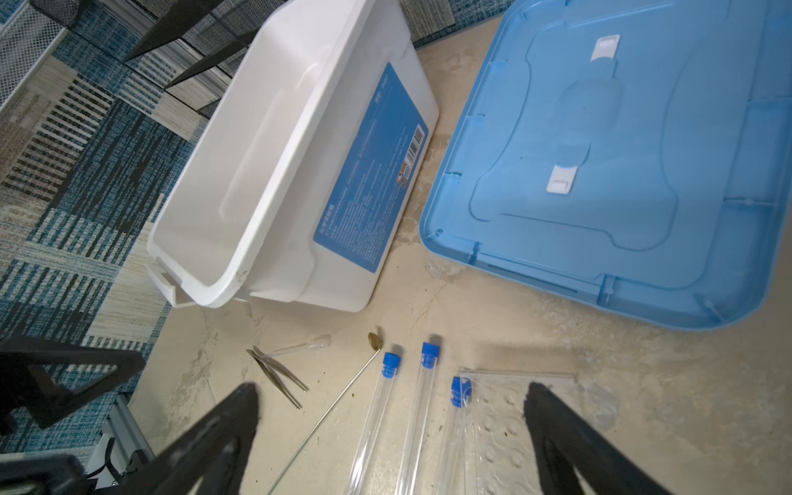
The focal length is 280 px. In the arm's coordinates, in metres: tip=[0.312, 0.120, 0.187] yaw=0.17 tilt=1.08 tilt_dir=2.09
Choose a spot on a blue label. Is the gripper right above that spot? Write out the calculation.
Blue label: at (372, 171)
Going straight down, the gripper lands at: (507, 406)
Error right in the image ≈ -0.073 m
Error up in the image ≈ 0.198 m
Image right, in the arm's axes = (cos(yaw), sin(yaw)) = (cos(0.17), sin(0.17)) = (0.986, 0.169)
Image up, in the arm's axes = (-sin(yaw), cos(yaw)) = (-0.169, 0.986)
Move = error right * image right + error up * image up = -0.073 * (0.986, 0.169) + 0.198 * (-0.169, 0.986) = (-0.105, 0.183) m
New position = tip + move = (0.312, 0.120) + (-0.105, 0.183) = (0.207, 0.303) m
Distance to move = sqrt((-0.105)^2 + 0.183^2) = 0.211 m
Lined up (within 0.02 m)? 0.211 >= 0.02, so no
